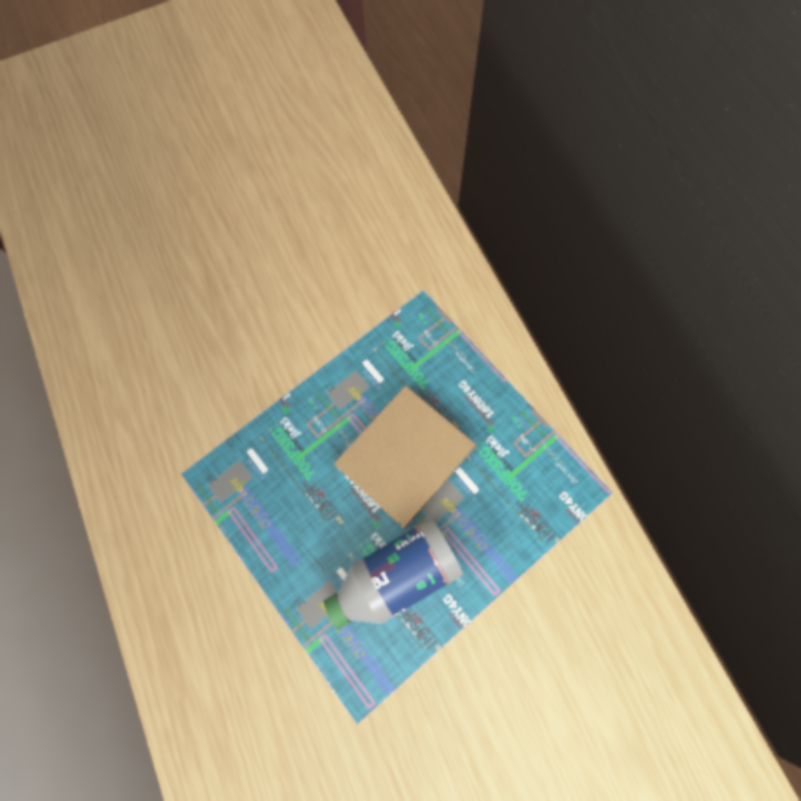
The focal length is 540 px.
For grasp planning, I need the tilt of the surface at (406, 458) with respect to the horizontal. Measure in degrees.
0
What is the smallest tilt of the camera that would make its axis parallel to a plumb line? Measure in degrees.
16
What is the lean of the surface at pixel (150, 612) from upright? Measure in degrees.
90
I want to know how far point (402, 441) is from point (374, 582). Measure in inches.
6
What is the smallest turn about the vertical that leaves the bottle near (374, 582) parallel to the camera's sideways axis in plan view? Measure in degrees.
29
